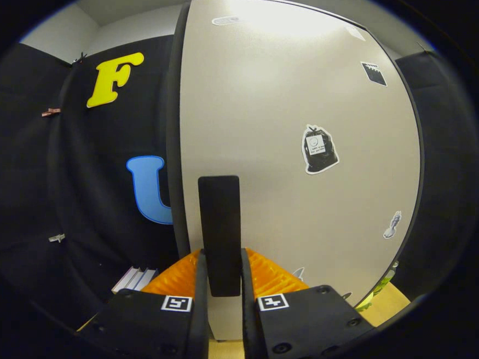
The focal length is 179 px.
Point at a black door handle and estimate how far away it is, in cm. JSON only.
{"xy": [219, 233], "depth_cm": 13.2}
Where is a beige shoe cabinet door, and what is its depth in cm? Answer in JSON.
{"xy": [297, 135], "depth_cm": 15.4}
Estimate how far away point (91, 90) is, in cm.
53.1
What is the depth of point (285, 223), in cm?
16.3
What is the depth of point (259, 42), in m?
0.142
